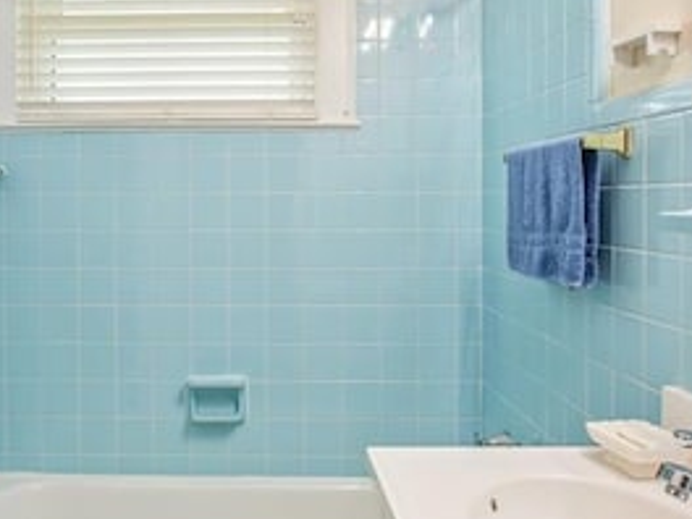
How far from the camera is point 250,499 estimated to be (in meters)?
2.35

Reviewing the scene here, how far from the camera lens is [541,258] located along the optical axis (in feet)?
5.64

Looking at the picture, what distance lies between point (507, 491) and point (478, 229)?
132 cm

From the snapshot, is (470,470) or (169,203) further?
(169,203)

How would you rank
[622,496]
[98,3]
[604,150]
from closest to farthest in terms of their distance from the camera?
1. [622,496]
2. [604,150]
3. [98,3]

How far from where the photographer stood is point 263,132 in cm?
233

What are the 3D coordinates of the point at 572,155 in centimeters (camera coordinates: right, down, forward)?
(43, -21, 159)

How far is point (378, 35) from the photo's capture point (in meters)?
2.35

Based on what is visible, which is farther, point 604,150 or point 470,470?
point 604,150

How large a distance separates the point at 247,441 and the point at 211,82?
3.62 ft

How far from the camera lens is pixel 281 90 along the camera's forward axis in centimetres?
234

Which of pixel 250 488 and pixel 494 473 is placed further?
pixel 250 488

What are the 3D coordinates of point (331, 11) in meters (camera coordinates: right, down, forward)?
(-0.05, -0.75, 2.32)

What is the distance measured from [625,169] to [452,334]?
1.02 meters

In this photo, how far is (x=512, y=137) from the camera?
2.15 meters

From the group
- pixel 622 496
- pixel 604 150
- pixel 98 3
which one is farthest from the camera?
pixel 98 3

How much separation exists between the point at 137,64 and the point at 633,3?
55.5 inches

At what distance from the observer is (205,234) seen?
7.66 feet

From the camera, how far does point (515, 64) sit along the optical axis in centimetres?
211

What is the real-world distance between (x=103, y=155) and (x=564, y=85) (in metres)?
1.31

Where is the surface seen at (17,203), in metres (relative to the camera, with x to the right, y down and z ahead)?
(-1.01, -0.17, 2.25)

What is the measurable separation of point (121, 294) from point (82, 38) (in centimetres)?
80

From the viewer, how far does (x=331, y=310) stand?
240 cm
